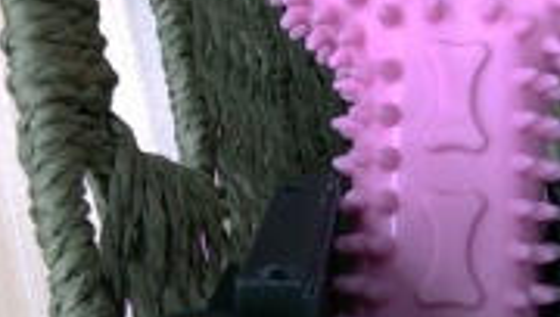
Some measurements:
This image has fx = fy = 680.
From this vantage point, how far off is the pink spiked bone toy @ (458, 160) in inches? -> 3.1 inches
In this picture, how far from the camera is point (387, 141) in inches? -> 3.2 inches
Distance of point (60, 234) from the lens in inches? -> 3.5 inches
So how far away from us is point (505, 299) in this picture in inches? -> 2.9 inches
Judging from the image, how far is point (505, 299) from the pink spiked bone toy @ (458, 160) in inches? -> 0.7 inches
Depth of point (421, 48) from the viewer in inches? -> 3.2 inches
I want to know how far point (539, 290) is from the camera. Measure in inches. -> 3.0 inches
